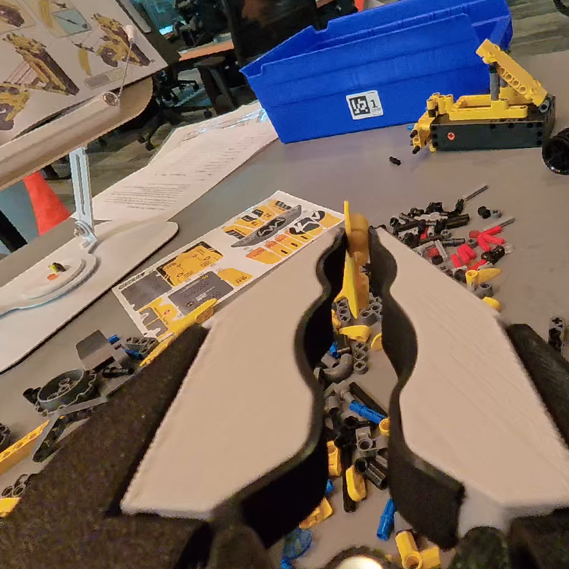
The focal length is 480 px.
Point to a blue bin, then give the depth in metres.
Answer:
[377,75], 0.521 metres

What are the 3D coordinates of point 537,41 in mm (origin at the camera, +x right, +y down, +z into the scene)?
(1683, -1618, 2927)

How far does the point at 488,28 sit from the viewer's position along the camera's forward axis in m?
0.60

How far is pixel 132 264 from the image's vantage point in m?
0.50

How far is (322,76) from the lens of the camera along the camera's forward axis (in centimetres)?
55.3

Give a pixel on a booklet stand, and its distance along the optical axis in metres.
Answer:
(5, 171), 0.393 metres

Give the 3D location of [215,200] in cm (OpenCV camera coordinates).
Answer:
(-7.4, -9.7, 56.8)

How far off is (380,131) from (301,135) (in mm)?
114

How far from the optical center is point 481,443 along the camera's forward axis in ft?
0.22

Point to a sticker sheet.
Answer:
(223,260)

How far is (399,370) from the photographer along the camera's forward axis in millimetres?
106

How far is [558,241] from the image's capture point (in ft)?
0.94

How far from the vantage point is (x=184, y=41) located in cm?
256.7

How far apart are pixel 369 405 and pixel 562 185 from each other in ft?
0.77

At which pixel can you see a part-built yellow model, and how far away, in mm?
(489, 118), 408 mm

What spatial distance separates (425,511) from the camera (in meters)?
0.07
